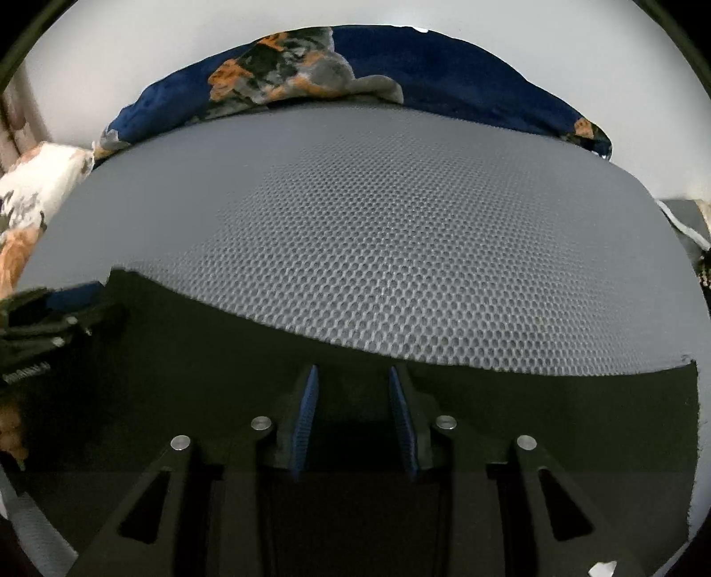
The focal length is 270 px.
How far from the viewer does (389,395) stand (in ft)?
0.40

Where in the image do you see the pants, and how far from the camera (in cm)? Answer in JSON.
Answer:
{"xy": [200, 355], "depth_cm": 14.6}

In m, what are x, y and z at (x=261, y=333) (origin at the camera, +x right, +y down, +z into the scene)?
(-0.052, 0.018, 0.147)

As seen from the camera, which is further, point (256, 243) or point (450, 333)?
point (256, 243)

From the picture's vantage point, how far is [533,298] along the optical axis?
0.15 meters

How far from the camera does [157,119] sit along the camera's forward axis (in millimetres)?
305

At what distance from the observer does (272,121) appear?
11.62 inches

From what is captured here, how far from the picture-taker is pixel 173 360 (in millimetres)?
149

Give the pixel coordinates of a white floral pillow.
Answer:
(31, 200)

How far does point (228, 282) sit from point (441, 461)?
0.521 feet

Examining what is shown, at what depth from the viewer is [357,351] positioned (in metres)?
0.14

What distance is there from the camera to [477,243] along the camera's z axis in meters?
0.18

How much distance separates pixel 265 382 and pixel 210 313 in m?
0.06

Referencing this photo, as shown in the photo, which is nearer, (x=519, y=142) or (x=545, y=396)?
(x=545, y=396)

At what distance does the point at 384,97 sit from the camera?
29.0 cm

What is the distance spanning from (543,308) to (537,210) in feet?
0.34

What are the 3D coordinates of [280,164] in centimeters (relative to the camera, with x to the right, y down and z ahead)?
(-7.2, -13.3, 23.5)

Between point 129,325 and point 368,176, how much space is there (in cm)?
22.8
